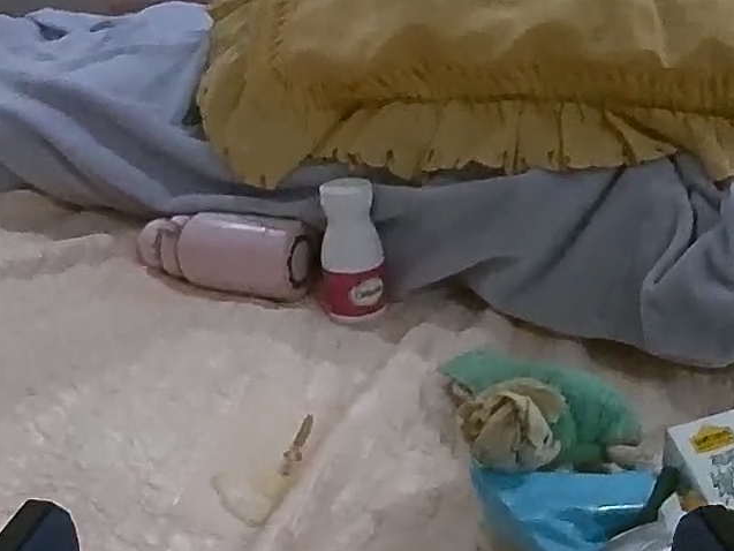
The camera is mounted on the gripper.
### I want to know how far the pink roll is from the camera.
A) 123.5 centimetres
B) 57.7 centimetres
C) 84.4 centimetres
B) 57.7 centimetres

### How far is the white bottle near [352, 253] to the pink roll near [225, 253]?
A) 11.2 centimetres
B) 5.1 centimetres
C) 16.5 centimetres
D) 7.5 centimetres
A) 11.2 centimetres

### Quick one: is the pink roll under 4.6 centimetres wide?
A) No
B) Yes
A) No

